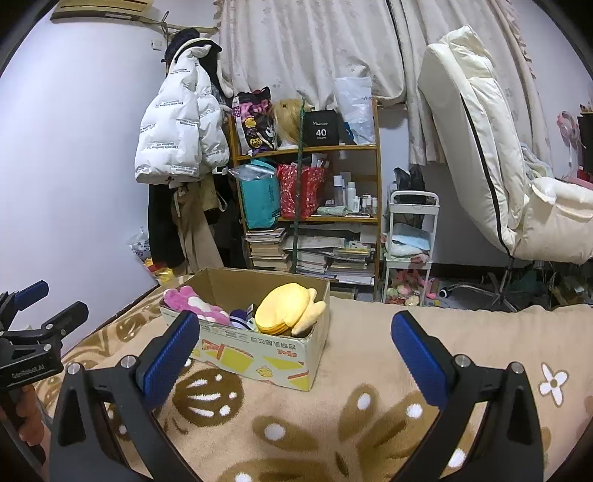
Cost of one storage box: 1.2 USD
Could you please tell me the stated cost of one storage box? The stated cost of one storage box is 1.2 USD.
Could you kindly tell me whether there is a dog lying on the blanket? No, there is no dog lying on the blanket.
Could you estimate how far the patterned beige blanket at 352,408 is from the camera (inches)? No need to be exact. 10
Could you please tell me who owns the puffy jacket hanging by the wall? Sorry, the photo can't show that.
For this image, determine the depth of the yellow plush at 287,310. (in inches) No need to be exact. 10
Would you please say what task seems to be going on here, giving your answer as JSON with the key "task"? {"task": "putting soft items into a box or taking them out of it"}
How far away does the pink fuzzy toy at 193,304 sit from the point where this was shot (inches)? No need to be exact. 13
